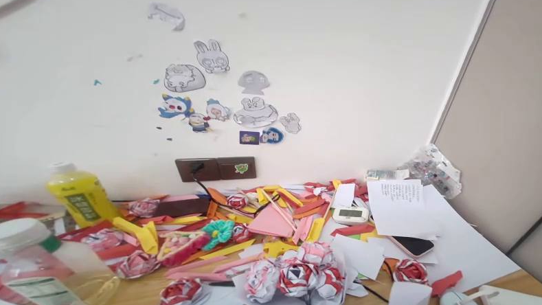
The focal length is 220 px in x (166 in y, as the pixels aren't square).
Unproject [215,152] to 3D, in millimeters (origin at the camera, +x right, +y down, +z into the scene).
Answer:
(-122, 3, 585)

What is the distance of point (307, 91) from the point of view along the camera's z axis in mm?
663

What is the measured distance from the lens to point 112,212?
0.579m

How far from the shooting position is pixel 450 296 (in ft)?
0.909

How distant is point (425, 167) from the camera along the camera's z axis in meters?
0.561

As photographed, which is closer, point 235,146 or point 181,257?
point 181,257

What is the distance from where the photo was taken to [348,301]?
0.324 metres

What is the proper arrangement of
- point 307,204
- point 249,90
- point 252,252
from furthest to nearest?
point 307,204 > point 249,90 > point 252,252

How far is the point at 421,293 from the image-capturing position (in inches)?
7.75

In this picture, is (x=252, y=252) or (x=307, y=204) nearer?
(x=252, y=252)

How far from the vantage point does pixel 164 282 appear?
0.429m

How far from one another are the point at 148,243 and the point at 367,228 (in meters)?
0.432

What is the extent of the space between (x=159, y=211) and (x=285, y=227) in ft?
0.972

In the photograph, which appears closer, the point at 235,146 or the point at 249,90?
the point at 249,90

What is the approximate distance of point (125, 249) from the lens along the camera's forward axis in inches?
19.54

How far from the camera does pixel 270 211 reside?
550 mm

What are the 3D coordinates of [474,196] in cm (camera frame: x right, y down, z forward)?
(51.5, 15.3, 43.8)

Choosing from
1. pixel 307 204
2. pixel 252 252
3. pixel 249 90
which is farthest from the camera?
pixel 307 204

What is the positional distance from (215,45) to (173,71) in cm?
10.2

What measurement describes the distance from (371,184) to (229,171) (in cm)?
37.7

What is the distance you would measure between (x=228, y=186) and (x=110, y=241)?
0.801 ft

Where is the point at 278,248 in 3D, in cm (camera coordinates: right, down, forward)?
(1.6, 24.6, 42.8)

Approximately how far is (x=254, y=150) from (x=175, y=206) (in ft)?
0.811
